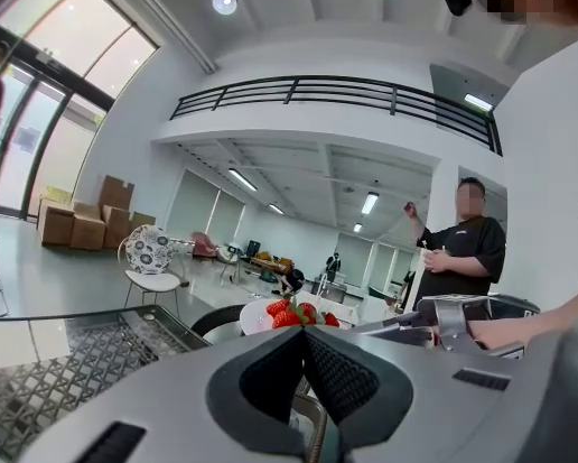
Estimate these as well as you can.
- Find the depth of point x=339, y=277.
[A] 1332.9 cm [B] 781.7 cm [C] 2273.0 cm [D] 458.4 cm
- D
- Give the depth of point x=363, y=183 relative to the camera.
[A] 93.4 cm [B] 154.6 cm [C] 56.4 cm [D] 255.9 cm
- D
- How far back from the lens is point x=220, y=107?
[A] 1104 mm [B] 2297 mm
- B
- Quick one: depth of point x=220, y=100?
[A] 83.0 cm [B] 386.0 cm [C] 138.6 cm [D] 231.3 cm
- D
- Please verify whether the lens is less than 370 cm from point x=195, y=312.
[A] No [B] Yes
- B
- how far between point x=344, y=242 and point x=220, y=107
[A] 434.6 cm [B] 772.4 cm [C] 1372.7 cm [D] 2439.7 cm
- A
